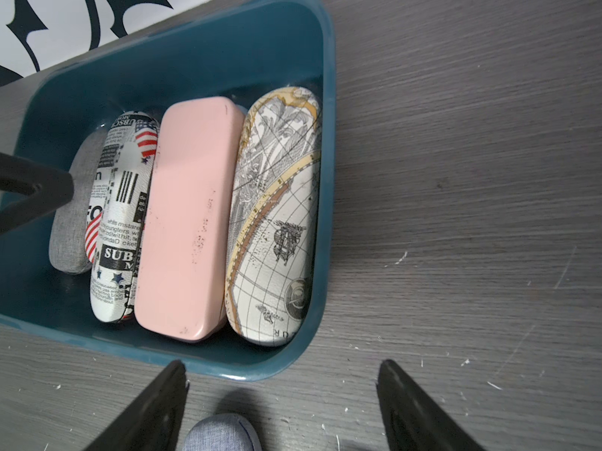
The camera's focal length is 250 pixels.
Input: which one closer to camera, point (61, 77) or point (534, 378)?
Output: Point (534, 378), by the look of it.
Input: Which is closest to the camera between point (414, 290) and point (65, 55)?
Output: Point (414, 290), by the look of it.
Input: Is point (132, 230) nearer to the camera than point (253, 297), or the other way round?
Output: I'd say point (253, 297).
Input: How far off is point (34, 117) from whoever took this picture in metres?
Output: Maybe 0.267 meters.
